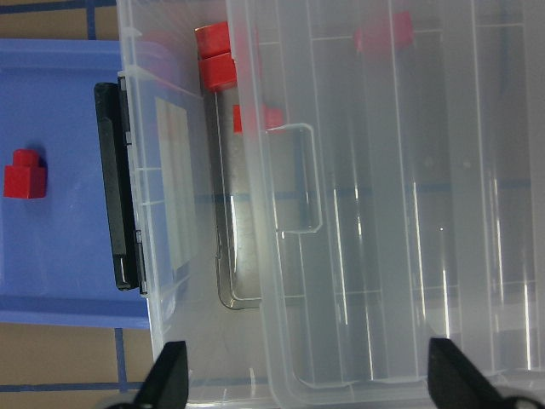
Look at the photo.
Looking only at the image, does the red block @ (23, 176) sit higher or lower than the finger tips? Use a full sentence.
The red block @ (23, 176) is higher in the image.
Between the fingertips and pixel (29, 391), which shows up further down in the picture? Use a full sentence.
In the picture, pixel (29, 391) appears further down.
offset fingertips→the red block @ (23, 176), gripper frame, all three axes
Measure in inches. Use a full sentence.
Using the gripper's own axes, the move from the fingertips to the red block @ (23, 176) is 11.9 inches to the left, 2.3 inches up and 11.7 inches forward.
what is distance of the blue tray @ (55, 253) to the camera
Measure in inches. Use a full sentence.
Seen from the camera, the blue tray @ (55, 253) lies at a depth of 19.4 inches.
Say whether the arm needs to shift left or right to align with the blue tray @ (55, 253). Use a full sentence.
To bring the tool in line with the blue tray @ (55, 253), nudge it left.
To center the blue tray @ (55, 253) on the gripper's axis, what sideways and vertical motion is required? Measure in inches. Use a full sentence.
The sideways and vertical offset from the gripper's axis to the blue tray @ (55, 253) is 11.4 inches to the left and 1.5 inches down.
